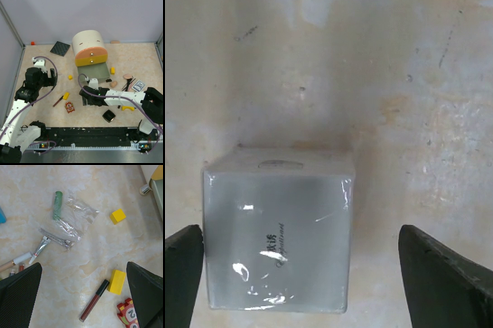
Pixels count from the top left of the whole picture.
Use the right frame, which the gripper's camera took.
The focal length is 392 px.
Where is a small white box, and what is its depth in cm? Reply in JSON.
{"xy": [277, 212], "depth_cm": 13.7}
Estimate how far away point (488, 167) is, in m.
0.180
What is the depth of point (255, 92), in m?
0.179
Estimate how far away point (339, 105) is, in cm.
17.8
